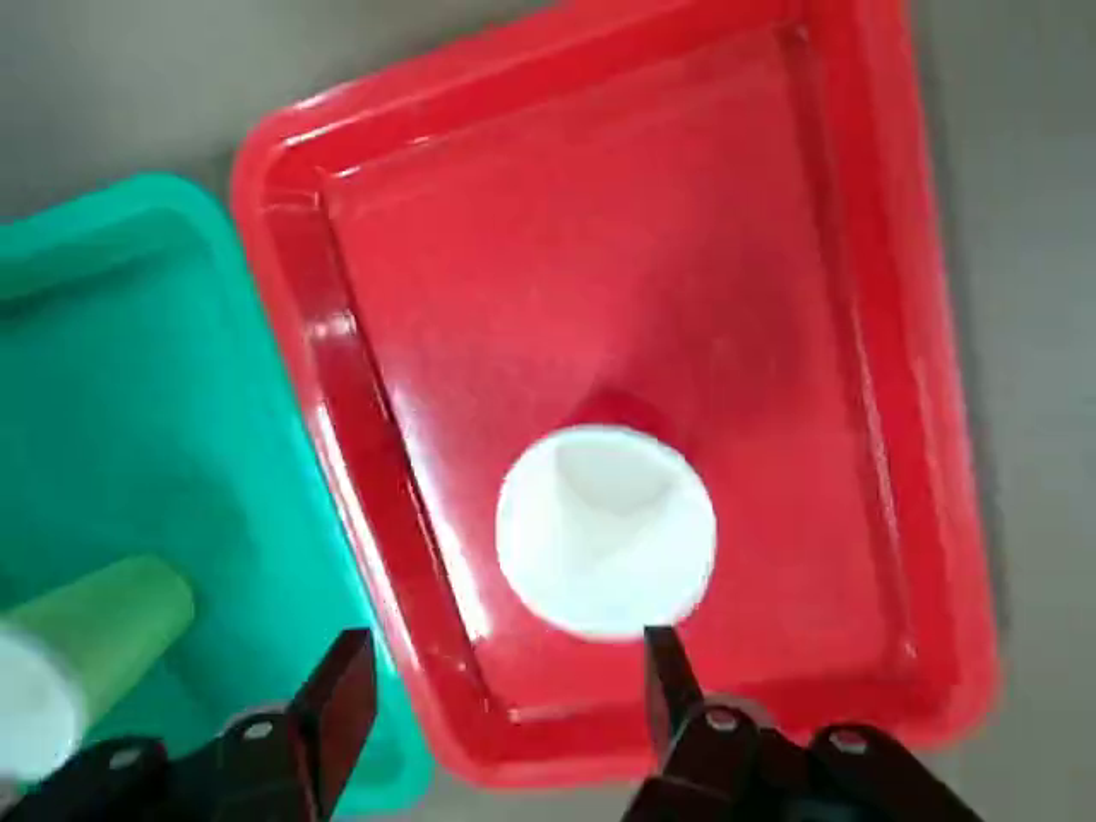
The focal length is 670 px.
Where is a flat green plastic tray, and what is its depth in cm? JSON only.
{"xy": [105, 430], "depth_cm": 35.7}
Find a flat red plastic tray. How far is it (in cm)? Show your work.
Pixel: (601, 223)
Endpoints: (310, 436), (953, 344)
Apparent span = √((953 − 310)² + (436 − 344)²) = 650 px
Real span ≈ 26.9 cm
Distance from the camera = focal length × real span ÷ apparent span = 670 × 26.9 ÷ 650 = 27.7 cm
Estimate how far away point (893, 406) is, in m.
0.28
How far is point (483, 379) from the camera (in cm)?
31.6
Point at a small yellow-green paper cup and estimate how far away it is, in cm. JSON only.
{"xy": [127, 634], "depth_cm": 31.9}
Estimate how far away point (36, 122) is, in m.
0.32
